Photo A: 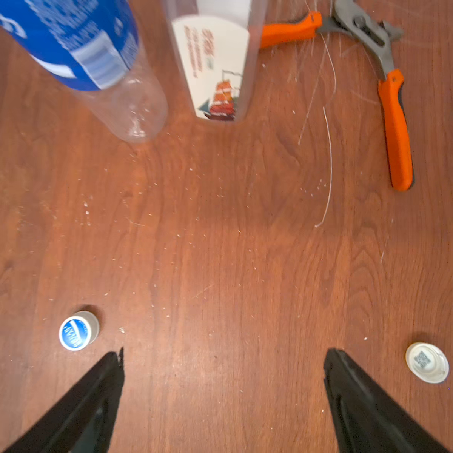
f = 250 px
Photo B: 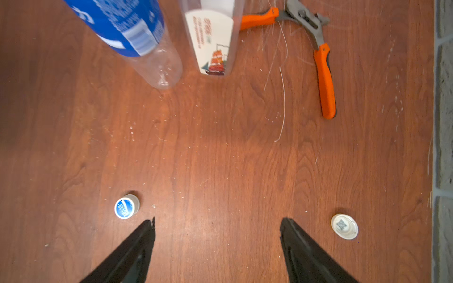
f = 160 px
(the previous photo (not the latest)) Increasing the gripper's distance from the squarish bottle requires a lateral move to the right.
